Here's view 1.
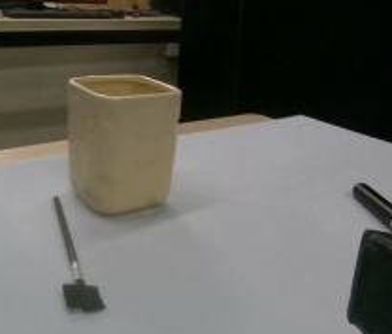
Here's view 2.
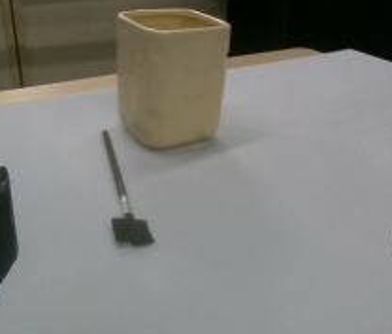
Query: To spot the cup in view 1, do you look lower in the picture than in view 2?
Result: yes
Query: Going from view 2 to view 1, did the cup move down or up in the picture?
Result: down
